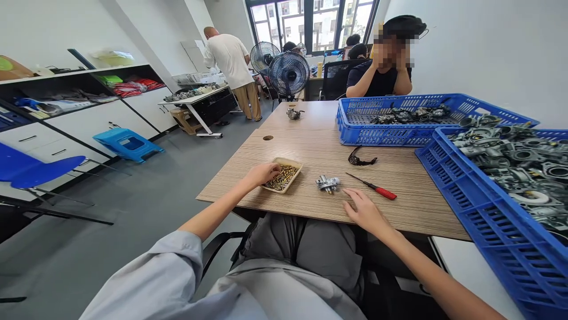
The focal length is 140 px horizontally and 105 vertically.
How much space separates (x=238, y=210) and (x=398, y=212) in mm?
861

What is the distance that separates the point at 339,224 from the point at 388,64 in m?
1.280

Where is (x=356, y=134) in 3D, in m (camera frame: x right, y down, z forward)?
(0.294, -0.140, 0.593)

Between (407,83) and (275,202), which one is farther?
(407,83)

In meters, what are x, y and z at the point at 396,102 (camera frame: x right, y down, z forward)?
(0.603, -0.412, 0.771)

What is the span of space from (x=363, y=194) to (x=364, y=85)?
3.456 feet

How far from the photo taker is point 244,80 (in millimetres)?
1865

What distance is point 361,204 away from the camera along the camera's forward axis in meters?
0.367

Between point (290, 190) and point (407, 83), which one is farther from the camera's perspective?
point (407, 83)

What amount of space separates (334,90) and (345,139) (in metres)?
1.534

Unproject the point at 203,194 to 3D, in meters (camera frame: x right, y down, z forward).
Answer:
(-0.307, 0.171, 0.511)

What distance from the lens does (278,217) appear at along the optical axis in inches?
22.72

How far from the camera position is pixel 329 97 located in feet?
5.902

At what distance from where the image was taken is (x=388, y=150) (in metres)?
0.630

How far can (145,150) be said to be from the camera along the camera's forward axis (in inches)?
81.32

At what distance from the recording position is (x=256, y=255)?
0.475 metres

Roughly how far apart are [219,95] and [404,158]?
10.296 feet

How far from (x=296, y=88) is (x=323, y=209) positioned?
168.2cm

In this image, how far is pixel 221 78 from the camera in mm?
2257

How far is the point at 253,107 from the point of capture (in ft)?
7.852
